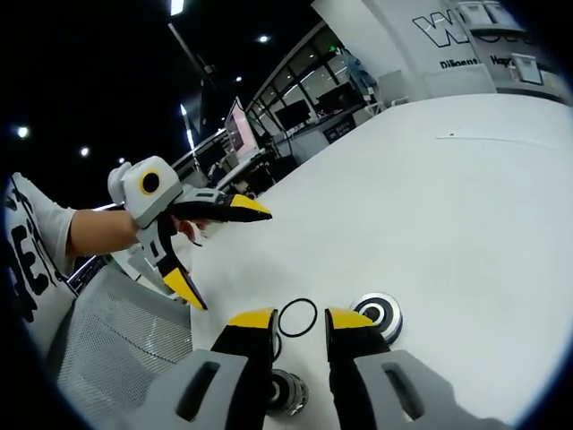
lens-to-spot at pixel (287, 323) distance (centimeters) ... 16.8
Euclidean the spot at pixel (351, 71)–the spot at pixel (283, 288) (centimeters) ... 230.3
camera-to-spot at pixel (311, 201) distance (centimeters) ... 37.5
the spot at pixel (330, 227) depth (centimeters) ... 26.4
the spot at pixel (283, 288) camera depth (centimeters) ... 21.5
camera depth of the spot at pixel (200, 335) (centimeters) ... 21.1
